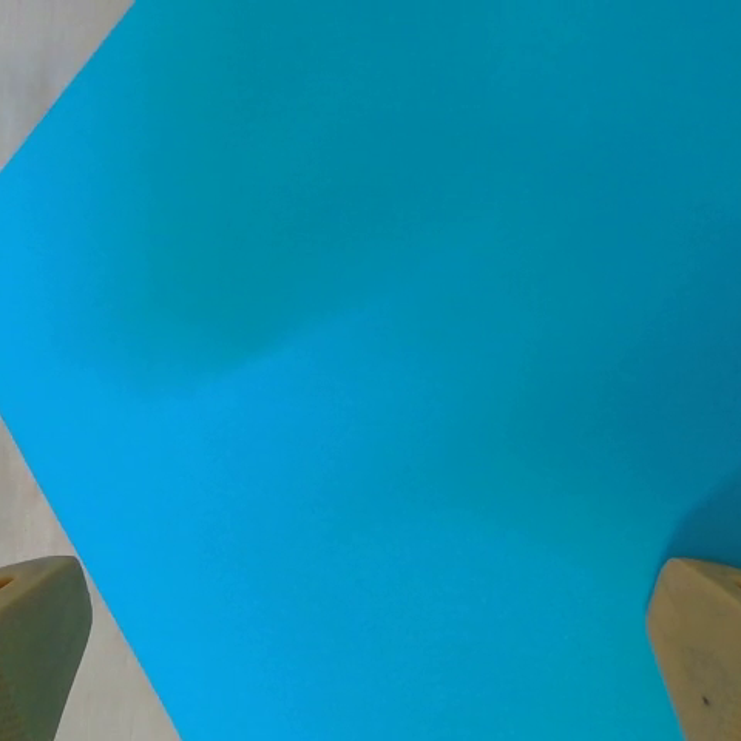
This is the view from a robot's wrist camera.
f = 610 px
Is moving up or moving down in the wrist cam view what aims the gripper at the sheet at <417, 355>?
up
The sheet at <417, 355> — depth (cm)?
10.2 centimetres
The gripper needs to line up with the sheet at <417, 355>; what side-to-side move does that take (cm)?
right 0.7 centimetres
